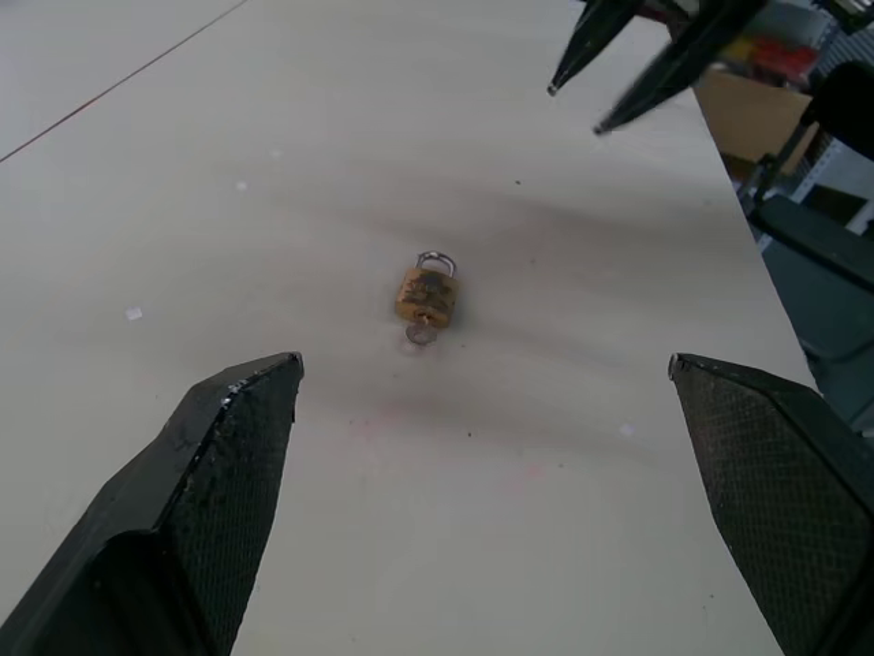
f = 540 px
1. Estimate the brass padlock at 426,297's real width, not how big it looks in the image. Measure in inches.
Best guess: 0.9 in.
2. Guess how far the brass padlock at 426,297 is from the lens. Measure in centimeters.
It's 21.1 cm away.
